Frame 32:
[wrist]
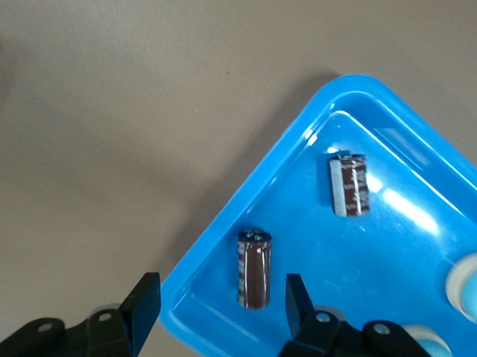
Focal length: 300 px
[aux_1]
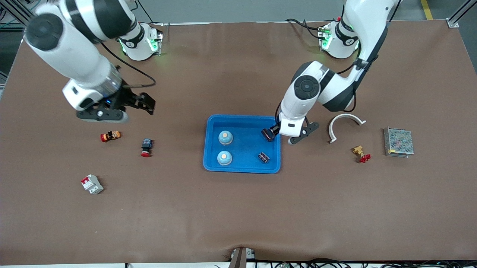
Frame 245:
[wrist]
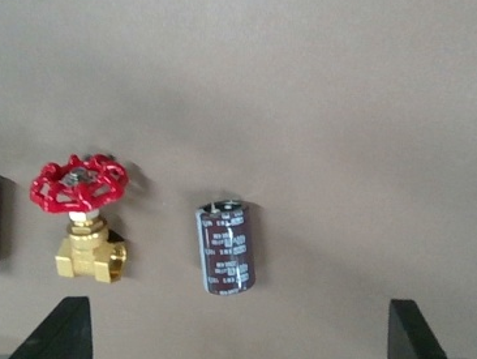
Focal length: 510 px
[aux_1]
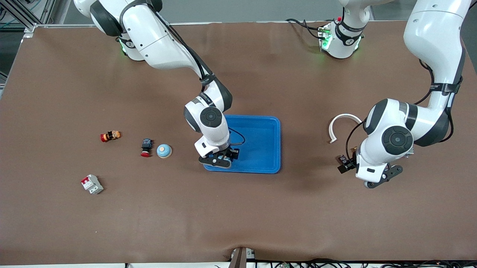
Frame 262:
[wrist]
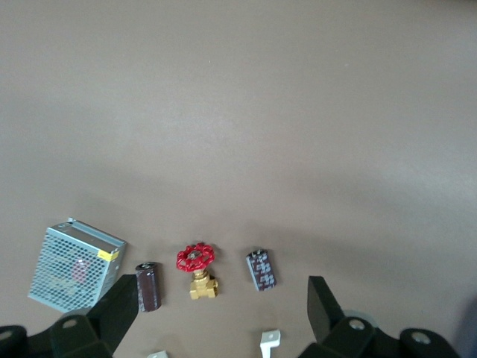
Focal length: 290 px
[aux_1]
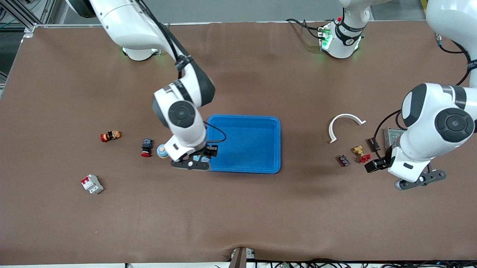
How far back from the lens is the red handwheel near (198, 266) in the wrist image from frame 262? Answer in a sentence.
The distance from the camera to the red handwheel near (198, 266) in the wrist image from frame 262 is 363mm.
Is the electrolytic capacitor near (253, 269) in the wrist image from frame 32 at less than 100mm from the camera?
No.
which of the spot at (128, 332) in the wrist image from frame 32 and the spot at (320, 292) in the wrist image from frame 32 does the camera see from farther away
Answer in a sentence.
Depth comparison of the spot at (128, 332) in the wrist image from frame 32 and the spot at (320, 292) in the wrist image from frame 32: the farther is the spot at (320, 292) in the wrist image from frame 32.
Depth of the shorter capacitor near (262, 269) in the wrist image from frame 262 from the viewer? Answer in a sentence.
The photo places the shorter capacitor near (262, 269) in the wrist image from frame 262 at a depth of 373mm.
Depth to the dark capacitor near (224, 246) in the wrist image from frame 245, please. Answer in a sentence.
The dark capacitor near (224, 246) in the wrist image from frame 245 is at a depth of 280mm.
